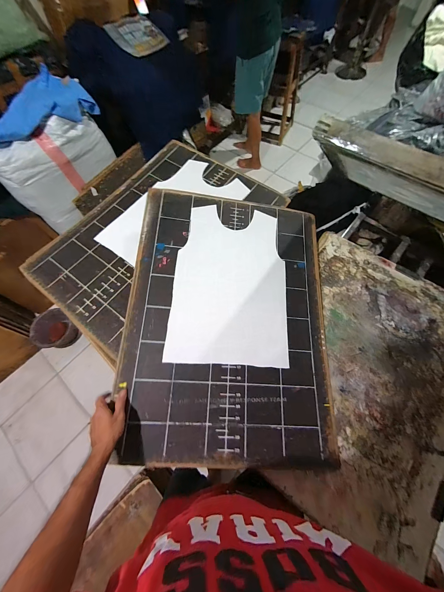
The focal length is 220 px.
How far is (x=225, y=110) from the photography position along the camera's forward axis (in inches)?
81.91

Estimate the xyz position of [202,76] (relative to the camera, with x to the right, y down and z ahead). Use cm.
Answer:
(-15.9, -180.3, 179.1)

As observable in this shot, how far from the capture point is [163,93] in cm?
163.6

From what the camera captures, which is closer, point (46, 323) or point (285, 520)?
point (285, 520)

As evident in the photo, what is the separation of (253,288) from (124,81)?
1773 mm

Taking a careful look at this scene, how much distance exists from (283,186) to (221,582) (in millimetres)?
2250

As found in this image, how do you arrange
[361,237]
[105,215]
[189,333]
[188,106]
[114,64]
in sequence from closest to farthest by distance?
[189,333] → [105,215] → [361,237] → [114,64] → [188,106]

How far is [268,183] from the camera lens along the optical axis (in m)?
2.00

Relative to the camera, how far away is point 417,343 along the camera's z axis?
2.198ft

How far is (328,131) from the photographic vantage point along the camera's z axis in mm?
428

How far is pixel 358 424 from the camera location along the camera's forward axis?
0.60m

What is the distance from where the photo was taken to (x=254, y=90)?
156.8 centimetres

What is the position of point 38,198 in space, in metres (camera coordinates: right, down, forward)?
(-0.958, -0.509, 1.136)

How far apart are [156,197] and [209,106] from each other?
186.8 cm

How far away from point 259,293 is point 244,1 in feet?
5.58

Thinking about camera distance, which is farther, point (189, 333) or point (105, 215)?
point (105, 215)

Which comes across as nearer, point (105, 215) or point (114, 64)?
point (105, 215)

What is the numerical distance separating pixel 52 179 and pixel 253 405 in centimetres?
144.3

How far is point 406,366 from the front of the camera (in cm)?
64.9

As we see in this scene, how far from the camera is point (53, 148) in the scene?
1090 millimetres

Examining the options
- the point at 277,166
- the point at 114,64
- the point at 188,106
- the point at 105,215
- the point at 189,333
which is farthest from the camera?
the point at 277,166

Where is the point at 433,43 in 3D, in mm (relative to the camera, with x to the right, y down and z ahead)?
(1542, -1842, 1590)

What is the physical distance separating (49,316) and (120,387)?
123.6cm
